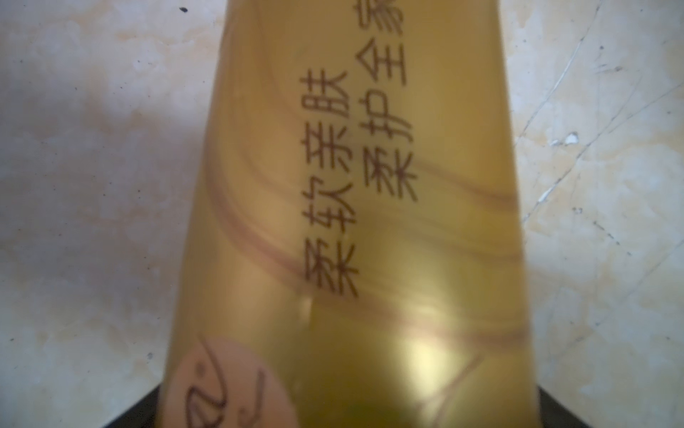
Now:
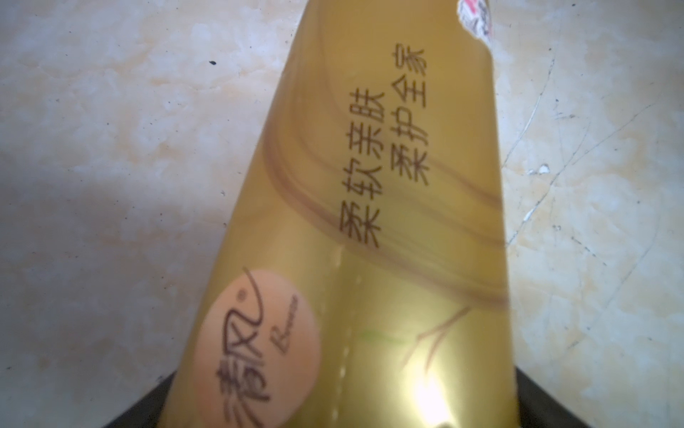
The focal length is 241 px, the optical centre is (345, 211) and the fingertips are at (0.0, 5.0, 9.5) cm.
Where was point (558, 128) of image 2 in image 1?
[597, 85]
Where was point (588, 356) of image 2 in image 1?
[592, 353]
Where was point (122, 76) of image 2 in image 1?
[85, 30]
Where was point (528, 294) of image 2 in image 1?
[533, 285]
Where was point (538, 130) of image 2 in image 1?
[572, 88]
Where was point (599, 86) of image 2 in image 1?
[661, 27]
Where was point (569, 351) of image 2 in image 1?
[571, 347]
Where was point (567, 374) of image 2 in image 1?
[566, 370]
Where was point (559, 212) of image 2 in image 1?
[583, 191]
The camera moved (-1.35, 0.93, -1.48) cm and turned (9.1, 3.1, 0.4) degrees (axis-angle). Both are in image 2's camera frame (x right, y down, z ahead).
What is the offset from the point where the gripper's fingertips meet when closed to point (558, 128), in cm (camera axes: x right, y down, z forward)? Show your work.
In image 1: (597, 85)
Lens distortion: small
With the camera's turn undone = (597, 85) rotated by (-9.1, -3.1, -0.4) degrees = (556, 134)
Shift in y = 134 - 128 = 6 px, too small to triangulate
Depth ≈ 15.9 cm
Right of the camera ≈ 14.1 cm
Down from the camera ≈ -5.2 cm
Offset = (right, down, depth) - fingertips = (14.1, -5.2, 15.9) - (0.0, 5.0, 9.5) = (14.1, -10.2, 6.4) cm
Is that point where the fingertips would close? no
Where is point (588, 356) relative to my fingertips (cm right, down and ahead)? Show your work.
In image 1: (592, 353)
Lens distortion: small
With the camera's turn undone = (592, 353) rotated by (-9.1, -3.1, -0.4) degrees = (593, 398)
Shift in y = 398 - 356 = 42 px
Pixels from centre = 398 - 211 = 187 px
Depth = (focal length * move down - pixels from centre * move ahead) / shift = (241 * 0.93 - 187 * (-1.48)) / 42 = (224.13 - (-276.76)) / 42 = 500.89 / 42 = 11.9 cm
Right of the camera ≈ 12.1 cm
Down from the camera ≈ 6.8 cm
Offset = (right, down, depth) - fingertips = (12.1, 6.8, 11.9) - (0.0, 5.0, 9.5) = (12.1, 1.8, 2.4) cm
Is that point where the fingertips would close? no
